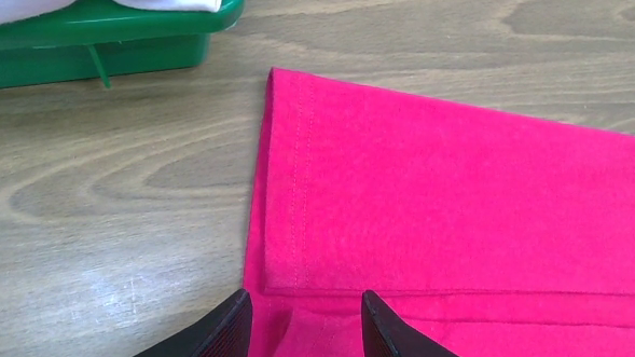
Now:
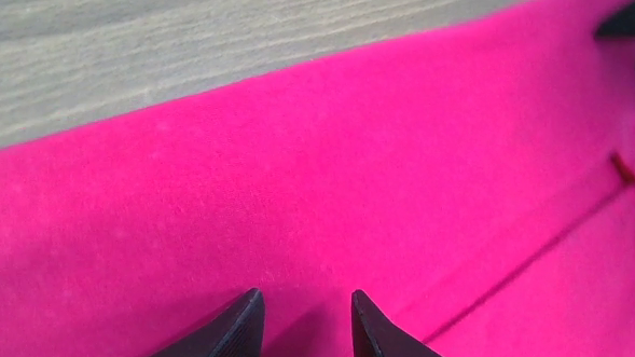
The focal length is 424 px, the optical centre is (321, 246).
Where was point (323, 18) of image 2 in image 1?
[597, 83]
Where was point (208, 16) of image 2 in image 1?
[535, 72]
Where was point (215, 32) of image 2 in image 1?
[536, 81]
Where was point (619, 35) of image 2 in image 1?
out of view
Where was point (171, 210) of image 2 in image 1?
[501, 169]
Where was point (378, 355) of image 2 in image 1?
on the gripper
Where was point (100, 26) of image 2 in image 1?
[485, 68]
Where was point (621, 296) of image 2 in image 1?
out of view
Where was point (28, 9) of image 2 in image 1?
[458, 56]
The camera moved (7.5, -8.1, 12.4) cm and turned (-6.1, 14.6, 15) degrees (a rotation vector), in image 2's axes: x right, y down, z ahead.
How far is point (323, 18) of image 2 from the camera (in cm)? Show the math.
Match in image 1: (597, 83)
Lens distortion: small
Corrected for the turn = (597, 83) rotated by (6.1, -14.6, -15) degrees = (422, 0)
Disparity in x = 422 - 323 = 99 px
Pixels from centre = 422 - 321 = 101 px
Depth = (focal length * move right - pixels from centre * move ahead) / disparity = (424 * 7.5 - 101 * 12.4) / 99 = (3180 - 1252.4) / 99 = 1927.6 / 99 = 19.5 cm
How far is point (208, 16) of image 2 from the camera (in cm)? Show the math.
Match in image 1: (535, 72)
Lens distortion: small
Corrected for the turn = (535, 72) rotated by (6.1, -14.6, -15) degrees = (366, -3)
Disparity in x = 366 - 208 = 158 px
Pixels from centre = 366 - 321 = 45 px
Depth = (focal length * move right - pixels from centre * move ahead) / disparity = (424 * 7.5 - 45 * 12.4) / 158 = (3180 - 558) / 158 = 2622 / 158 = 16.6 cm
